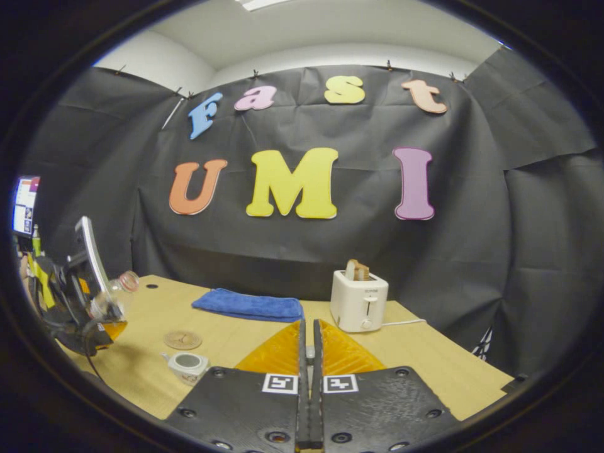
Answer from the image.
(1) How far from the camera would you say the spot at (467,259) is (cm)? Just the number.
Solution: 52
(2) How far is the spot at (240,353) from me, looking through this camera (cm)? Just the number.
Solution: 34
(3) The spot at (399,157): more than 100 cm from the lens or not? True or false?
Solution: False.
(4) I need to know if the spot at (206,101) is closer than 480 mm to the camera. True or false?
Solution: False.
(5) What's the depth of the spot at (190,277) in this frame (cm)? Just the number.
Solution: 80
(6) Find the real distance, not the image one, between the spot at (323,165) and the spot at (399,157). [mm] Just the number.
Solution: 286
